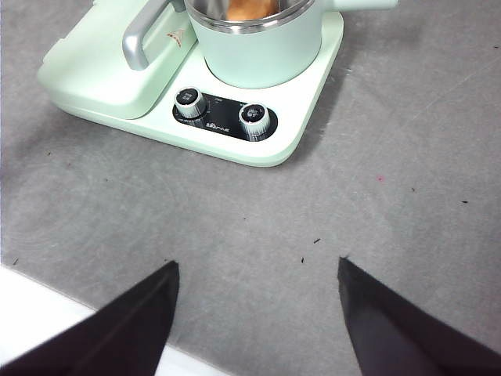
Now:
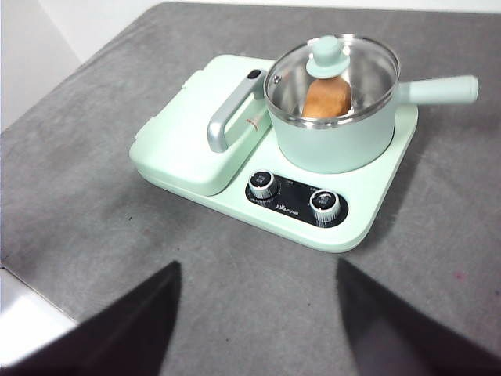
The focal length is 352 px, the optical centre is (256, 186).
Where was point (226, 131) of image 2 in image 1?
[145, 47]
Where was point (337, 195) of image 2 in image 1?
[266, 108]
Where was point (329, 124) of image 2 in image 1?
[255, 27]
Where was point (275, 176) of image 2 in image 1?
[203, 94]
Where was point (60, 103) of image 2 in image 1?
out of view
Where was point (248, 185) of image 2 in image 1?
[175, 104]
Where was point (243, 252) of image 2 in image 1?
[177, 177]
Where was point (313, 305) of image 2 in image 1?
[248, 218]
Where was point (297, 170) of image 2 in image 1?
[226, 87]
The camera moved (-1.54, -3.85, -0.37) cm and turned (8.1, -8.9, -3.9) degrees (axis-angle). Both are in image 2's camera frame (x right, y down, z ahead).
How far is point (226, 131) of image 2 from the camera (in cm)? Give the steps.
Same point in image 1: (145, 47)
Lens distortion: small
Corrected for the turn = (145, 47) rotated by (-8.1, 8.9, 3.9) degrees = (214, 101)
Shift in y = 101 - 131 = -30 px
Pixels from centre = 101 - 186 = -85 px
Depth = (focal length * move down - pixels from centre * move ahead) / shift = (352 * (-3.85) - (-85) * (-0.37)) / (-30) = (-1355.2 - 31.45) / (-30) = -1386.65 / (-30) = 46.2 cm
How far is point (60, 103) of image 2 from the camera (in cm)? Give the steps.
Same point in image 1: out of view, so can't triangulate
Estimated depth ~ 81.3 cm
